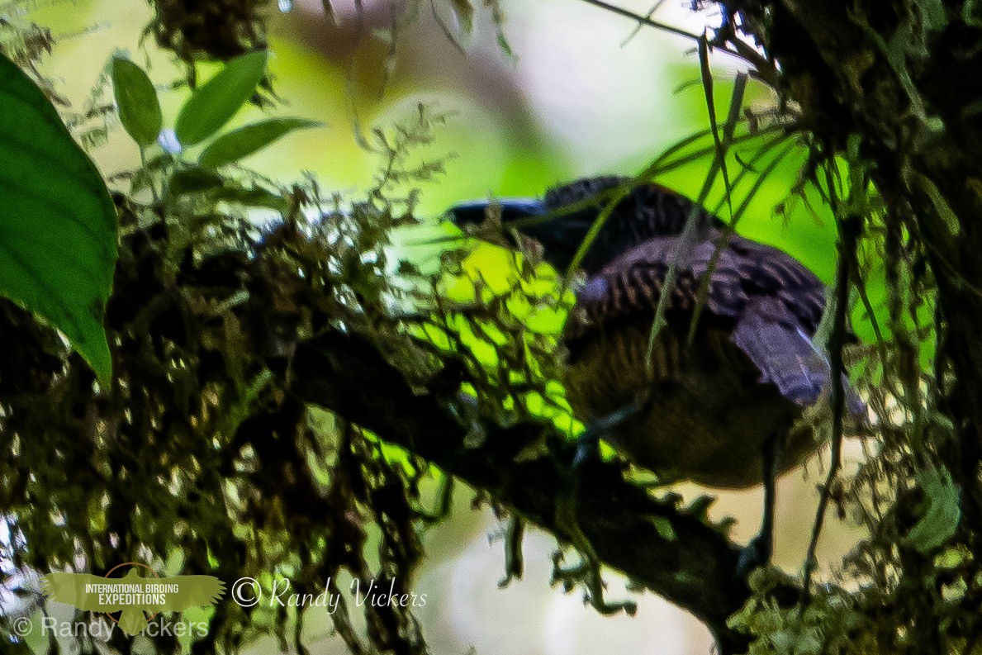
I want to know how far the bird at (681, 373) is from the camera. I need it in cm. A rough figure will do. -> 44 cm
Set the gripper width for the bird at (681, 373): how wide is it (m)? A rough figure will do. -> 0.08 m
